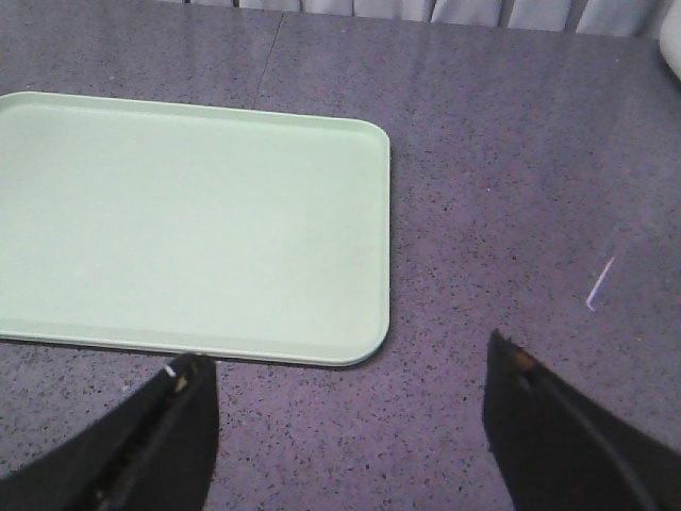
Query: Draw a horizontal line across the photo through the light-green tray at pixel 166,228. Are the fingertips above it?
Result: no
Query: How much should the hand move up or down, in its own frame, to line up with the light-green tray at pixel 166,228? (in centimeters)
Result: down: 6.0 centimeters
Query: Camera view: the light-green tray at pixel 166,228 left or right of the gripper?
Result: left
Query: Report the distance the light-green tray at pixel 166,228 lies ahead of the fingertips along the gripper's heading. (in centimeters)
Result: 28.2 centimeters
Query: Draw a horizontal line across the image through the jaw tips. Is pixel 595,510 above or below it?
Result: below
